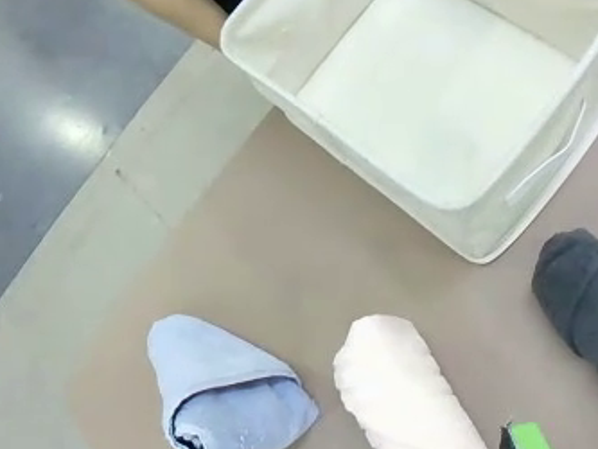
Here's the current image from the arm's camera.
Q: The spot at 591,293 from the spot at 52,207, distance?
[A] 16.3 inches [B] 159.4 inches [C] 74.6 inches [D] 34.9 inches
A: C
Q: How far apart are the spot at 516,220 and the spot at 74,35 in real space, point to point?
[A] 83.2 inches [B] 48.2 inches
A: A
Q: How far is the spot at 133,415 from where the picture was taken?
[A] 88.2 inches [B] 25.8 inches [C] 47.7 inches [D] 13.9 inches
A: B
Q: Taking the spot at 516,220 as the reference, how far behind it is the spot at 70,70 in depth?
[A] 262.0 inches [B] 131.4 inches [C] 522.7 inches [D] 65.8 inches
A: D
